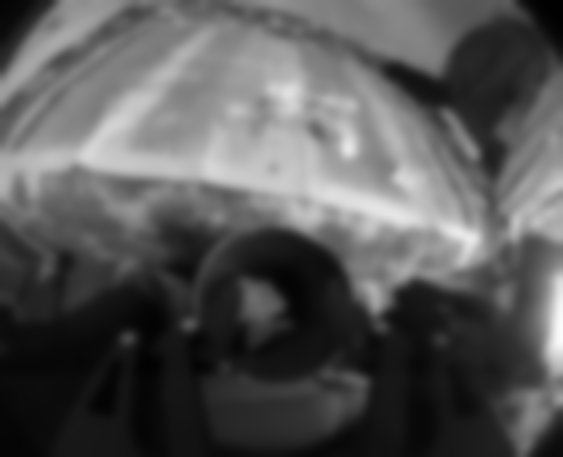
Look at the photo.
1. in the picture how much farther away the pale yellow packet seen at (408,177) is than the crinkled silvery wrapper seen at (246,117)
~78 millimetres.
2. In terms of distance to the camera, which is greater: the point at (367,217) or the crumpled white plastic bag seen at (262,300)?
The crumpled white plastic bag seen at (262,300).
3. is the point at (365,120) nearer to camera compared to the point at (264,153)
No.
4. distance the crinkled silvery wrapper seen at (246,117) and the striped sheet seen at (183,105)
~126 millimetres.
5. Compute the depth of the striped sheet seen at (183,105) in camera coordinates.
~302 millimetres.
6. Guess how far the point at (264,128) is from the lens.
~326 millimetres.
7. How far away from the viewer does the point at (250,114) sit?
~299 millimetres.
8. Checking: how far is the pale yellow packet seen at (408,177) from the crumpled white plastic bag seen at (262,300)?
~394 millimetres.
